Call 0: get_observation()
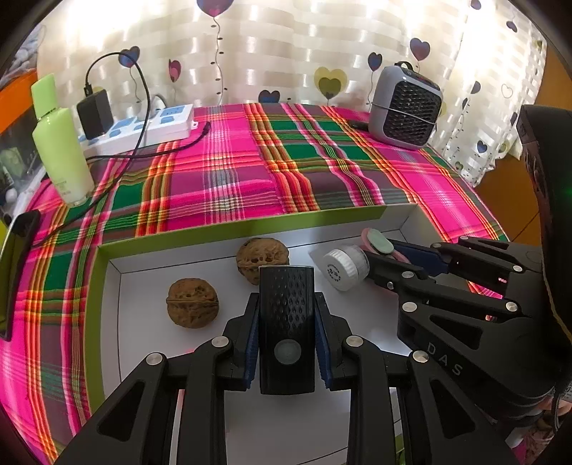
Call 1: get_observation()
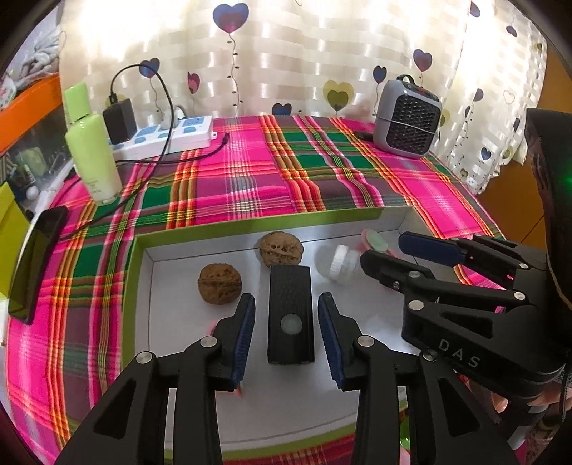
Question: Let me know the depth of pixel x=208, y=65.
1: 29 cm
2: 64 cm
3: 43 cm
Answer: 1

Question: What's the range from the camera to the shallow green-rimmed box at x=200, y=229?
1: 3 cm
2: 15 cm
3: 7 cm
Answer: 2

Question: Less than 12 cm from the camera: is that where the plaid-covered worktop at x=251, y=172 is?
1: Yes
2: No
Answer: 2

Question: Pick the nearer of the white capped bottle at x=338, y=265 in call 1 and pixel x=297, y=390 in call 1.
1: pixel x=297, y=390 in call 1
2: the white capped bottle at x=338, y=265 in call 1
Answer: 1

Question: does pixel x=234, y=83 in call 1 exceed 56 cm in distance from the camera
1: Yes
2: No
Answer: 2

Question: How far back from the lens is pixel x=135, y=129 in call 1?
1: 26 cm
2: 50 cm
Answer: 1

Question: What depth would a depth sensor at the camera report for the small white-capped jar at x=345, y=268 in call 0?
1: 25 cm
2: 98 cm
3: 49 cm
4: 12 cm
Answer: 4

